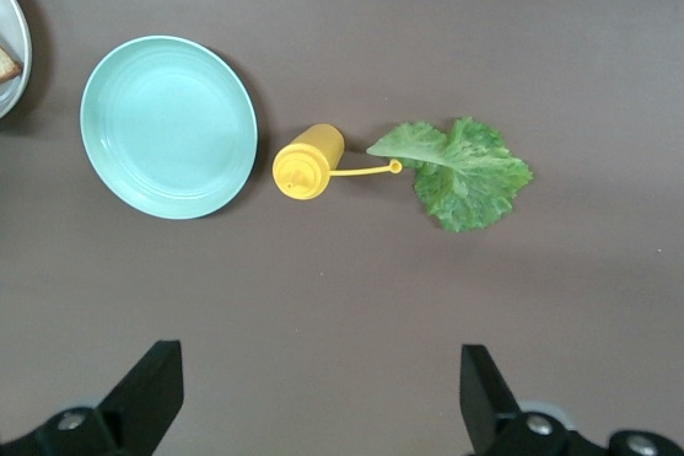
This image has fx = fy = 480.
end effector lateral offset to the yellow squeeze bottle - left 0.027 m
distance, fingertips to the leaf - 0.368 m
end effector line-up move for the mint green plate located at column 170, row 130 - left 0.195 m, then up 0.073 m
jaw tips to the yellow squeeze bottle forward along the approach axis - 0.221 m
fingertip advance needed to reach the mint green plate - 0.381 m
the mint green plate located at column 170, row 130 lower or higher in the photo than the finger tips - higher
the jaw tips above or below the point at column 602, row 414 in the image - above
